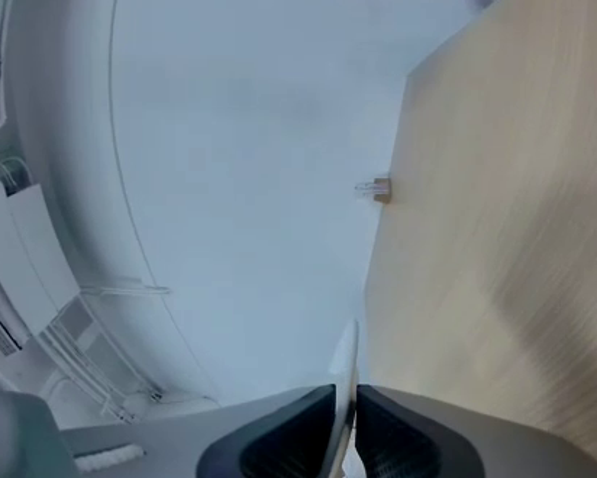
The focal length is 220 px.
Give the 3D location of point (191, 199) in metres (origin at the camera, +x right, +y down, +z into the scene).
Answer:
(-0.506, -0.197, 1.050)

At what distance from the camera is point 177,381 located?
2419 mm

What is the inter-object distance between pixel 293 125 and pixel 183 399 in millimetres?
3640

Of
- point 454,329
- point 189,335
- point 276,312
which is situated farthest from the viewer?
point 189,335

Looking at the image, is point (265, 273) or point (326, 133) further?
point (265, 273)

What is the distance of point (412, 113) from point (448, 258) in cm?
44.7

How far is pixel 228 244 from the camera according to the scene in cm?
112.3

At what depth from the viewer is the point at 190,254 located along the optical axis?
1.23 metres

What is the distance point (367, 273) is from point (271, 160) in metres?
0.64

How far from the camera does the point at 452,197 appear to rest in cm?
27.5

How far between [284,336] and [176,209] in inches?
39.23

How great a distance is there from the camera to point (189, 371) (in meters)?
2.14

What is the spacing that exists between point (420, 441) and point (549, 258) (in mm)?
165

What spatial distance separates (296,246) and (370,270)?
0.35m

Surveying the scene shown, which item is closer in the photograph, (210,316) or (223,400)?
(210,316)

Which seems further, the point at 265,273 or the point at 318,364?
the point at 318,364

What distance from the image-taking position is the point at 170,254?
50.56 inches

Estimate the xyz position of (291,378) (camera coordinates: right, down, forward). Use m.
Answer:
(-0.102, 1.185, 1.661)

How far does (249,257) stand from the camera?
1.13 metres

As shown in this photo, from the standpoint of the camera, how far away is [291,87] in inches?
28.56

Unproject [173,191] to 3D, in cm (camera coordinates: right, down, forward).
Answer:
(-60.9, -23.9, 105.5)

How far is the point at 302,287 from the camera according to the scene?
1.14 meters

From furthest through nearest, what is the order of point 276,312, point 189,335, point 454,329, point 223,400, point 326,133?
point 223,400
point 189,335
point 276,312
point 326,133
point 454,329
